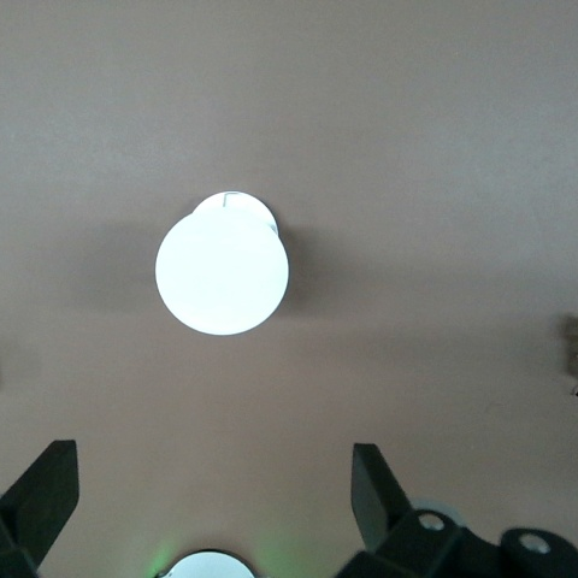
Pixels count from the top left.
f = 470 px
How much further along its pointing direction must the tool tip go to reach the level of the white round disc at (220, 264)?
(a) 25 cm (b) 17 cm
(a) 25 cm
Looking at the wrist camera feed, what's the up/down separation between the white round disc at (220, 264) and the gripper's pointing line?
(a) down: 7 cm (b) up: 7 cm
(b) up: 7 cm
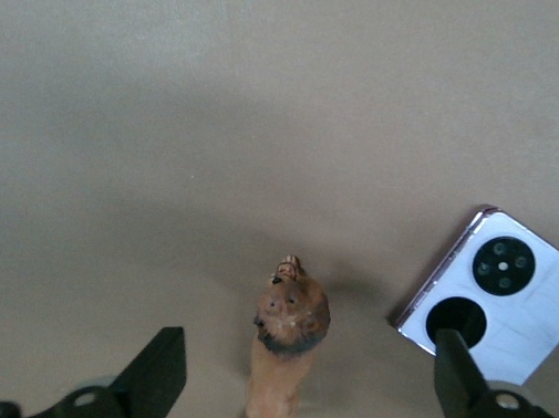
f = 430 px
How much further along its pointing direction must the tool tip go to reach the level of the phone?
(a) 26 cm (b) 57 cm (c) 12 cm (d) 6 cm
(d) 6 cm
Looking at the wrist camera feed, what's the up/down separation between the phone and the gripper's pointing line, in cm? Round it.
Up: 1 cm.
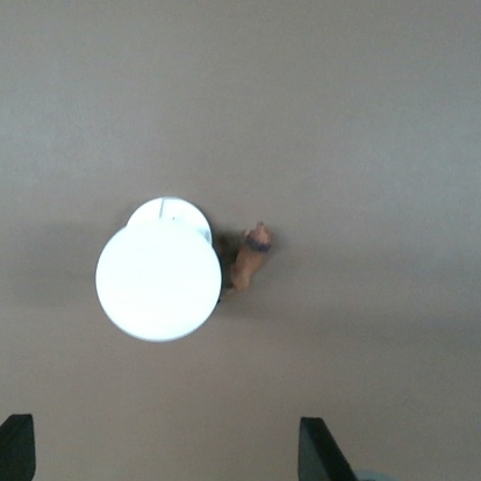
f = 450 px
How much further along its pointing direction must the tool tip go to reach the level of the white round disc at (159, 277)?
(a) 26 cm (b) 41 cm
(a) 26 cm
Looking at the wrist camera feed, what's the up/down separation between the white round disc at (159, 277) and the gripper's pointing line?
(a) down: 4 cm (b) up: 4 cm
(b) up: 4 cm
